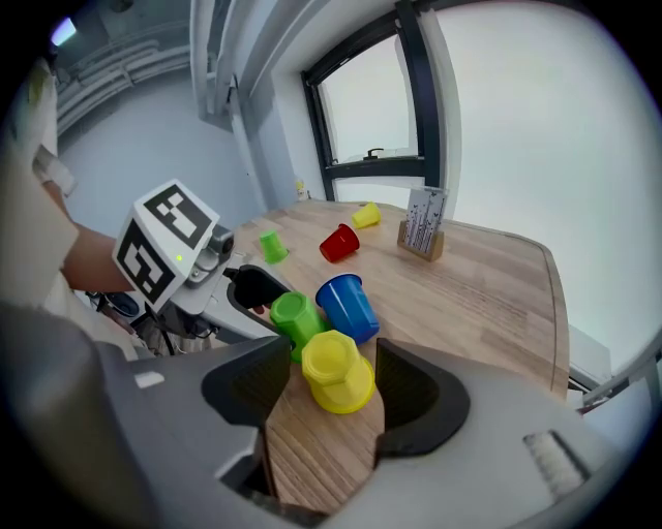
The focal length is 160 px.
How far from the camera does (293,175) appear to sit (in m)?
1.14

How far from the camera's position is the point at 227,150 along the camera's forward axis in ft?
4.74

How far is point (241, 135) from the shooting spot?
120.7 cm

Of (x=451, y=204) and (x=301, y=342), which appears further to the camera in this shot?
(x=451, y=204)

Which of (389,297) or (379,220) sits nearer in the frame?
(389,297)

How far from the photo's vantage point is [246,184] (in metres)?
1.73

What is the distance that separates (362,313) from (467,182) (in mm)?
844

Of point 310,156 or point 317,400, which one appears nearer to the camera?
point 317,400

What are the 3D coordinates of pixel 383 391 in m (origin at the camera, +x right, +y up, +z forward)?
(0.029, -0.076, 0.073)

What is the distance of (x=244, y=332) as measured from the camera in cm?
12.0

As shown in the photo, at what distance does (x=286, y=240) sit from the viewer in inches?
21.23

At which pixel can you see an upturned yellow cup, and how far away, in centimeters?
(336,371), 10.3 centimeters

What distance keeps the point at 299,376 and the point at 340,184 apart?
1.36 m

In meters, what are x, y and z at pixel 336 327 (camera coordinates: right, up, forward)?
(0.003, -0.080, 0.180)

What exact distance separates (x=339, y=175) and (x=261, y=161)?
1.03 metres

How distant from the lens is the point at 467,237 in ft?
1.13

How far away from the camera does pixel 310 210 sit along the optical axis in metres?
0.83

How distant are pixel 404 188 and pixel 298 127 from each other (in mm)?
943
